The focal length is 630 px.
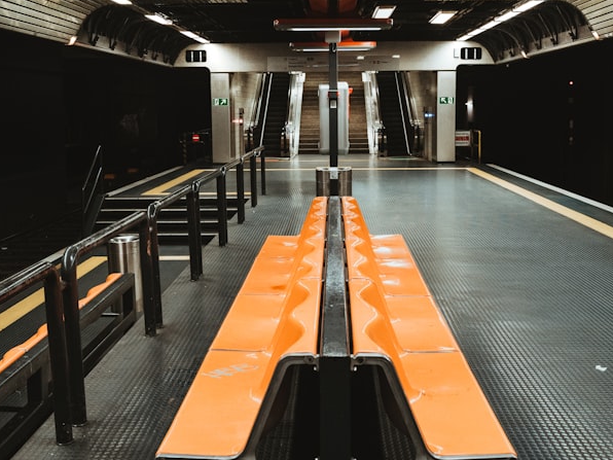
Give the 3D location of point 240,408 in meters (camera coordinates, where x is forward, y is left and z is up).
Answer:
(2.04, 0.21, -0.55)

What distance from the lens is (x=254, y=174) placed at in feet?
25.3

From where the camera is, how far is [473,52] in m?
14.1

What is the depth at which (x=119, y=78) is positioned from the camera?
1457 centimetres

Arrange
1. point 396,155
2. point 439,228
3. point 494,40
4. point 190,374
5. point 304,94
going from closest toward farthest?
1. point 190,374
2. point 439,228
3. point 494,40
4. point 396,155
5. point 304,94

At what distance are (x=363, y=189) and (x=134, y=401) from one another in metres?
7.12

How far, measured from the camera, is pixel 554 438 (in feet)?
7.71

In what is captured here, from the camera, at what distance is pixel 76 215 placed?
11.6m

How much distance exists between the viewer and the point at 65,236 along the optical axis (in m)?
10.3

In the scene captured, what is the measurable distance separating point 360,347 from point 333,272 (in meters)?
0.47

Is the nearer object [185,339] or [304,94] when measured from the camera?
[185,339]

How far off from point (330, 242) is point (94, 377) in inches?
48.0

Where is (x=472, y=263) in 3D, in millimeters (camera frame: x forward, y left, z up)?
(4846, -1284, -256)

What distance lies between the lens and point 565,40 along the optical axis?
11.0m

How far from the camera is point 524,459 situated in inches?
87.6

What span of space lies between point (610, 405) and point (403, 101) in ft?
55.2

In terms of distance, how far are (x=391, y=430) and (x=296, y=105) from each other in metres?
17.4

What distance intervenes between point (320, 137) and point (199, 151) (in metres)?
3.72

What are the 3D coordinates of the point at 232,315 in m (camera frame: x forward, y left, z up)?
(2.87, 0.32, -0.38)

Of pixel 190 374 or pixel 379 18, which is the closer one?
pixel 190 374

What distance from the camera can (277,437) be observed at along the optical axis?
2381 mm

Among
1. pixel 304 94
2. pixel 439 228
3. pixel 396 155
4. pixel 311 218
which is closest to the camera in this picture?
pixel 311 218

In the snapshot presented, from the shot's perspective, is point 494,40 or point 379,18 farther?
point 494,40
